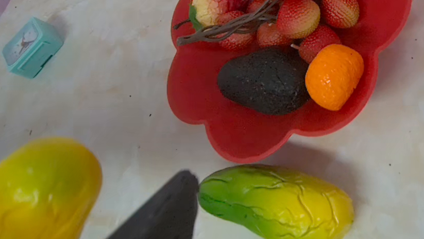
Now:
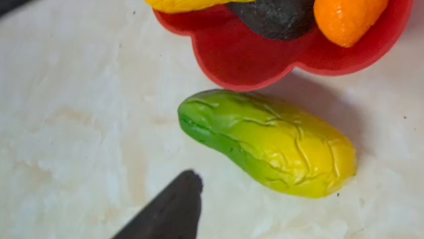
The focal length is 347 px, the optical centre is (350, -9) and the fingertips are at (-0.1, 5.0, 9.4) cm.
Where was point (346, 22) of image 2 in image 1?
[335, 89]
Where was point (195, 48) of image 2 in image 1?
[209, 133]
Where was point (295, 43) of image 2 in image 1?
[292, 115]
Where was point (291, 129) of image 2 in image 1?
[294, 188]
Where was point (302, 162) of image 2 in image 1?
[305, 215]
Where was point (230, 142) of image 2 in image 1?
[244, 209]
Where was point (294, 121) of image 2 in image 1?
[297, 181]
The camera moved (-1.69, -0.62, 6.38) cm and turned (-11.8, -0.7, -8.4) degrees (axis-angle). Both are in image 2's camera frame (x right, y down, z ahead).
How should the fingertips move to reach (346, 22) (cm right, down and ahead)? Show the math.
Same point in image 1: (335, 89)
Lens distortion: small, but non-square pixels can throw off triangulation
Depth ≈ 21.0 cm
Right of the camera = (x - centre x) · depth / focal length = (346 - 350) · 21.0 / 347 = -0.2 cm
Down from the camera = (y - centre y) · depth / focal length = (22 - (-9)) · 21.0 / 347 = 1.9 cm
Offset = (right, down, depth) - fingertips = (-0.2, 1.9, 21.0) - (-0.1, 5.0, 9.4) = (-0.1, -3.1, 11.6) cm
If I closed now, would that point be between the fingertips? no
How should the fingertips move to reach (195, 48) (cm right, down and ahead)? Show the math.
Same point in image 1: (209, 133)
Lens distortion: small
With the camera's turn undone = (209, 133) rotated by (11.8, 0.7, 8.4) degrees = (208, 35)
Parallax in x = 208 - 195 = 13 px
Pixels from centre = 208 - 350 = -142 px
Depth = (focal length · move right - pixels from centre · move ahead) / parallax = (347 · (-1.69) - (-142) · 6.38) / 13 = (-586.43 - (-905.96)) / 13 = 319.53 / 13 = 24.6 cm
Right of the camera ≈ -11.0 cm
Down from the camera ≈ 3.8 cm
Offset = (right, down, depth) - fingertips = (-11.0, 3.8, 24.6) - (-0.1, 5.0, 9.4) = (-10.9, -1.2, 15.2) cm
If I closed now, would that point be between the fingertips? no
